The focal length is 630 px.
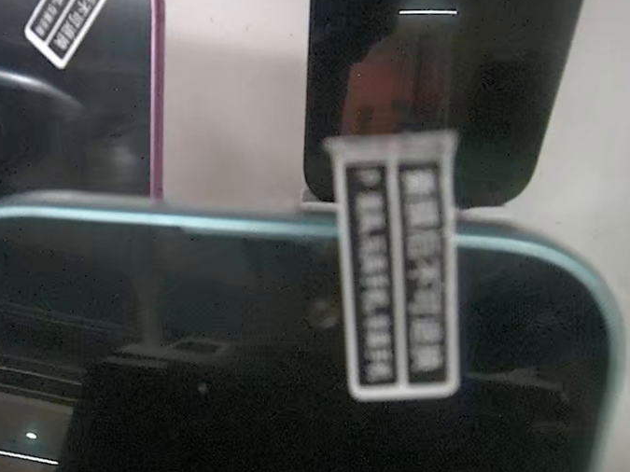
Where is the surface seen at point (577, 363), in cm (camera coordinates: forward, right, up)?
(6.3, 2.5, -1.2)

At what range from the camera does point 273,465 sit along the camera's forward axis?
67 millimetres

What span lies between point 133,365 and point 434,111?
150mm

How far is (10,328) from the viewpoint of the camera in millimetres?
66

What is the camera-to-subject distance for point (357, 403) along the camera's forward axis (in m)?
0.064

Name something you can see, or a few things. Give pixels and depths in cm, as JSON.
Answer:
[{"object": "sticker", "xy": [399, 270], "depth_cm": 6.2}, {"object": "blue-edged phone", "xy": [220, 298], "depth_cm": 6.4}]

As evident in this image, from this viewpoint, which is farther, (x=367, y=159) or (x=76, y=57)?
(x=76, y=57)

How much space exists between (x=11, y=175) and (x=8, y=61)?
0.022m

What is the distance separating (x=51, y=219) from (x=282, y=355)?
28 millimetres

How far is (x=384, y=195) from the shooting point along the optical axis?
0.061 metres

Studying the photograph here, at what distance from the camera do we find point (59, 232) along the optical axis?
2.53 inches

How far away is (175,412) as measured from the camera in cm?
6.6

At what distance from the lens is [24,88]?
0.133 m

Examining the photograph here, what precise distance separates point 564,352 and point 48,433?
5.6 centimetres

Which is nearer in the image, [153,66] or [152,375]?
[152,375]

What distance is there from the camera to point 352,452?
0.066m

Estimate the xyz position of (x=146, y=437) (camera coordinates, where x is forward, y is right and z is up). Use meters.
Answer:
(0.067, -0.019, -0.021)
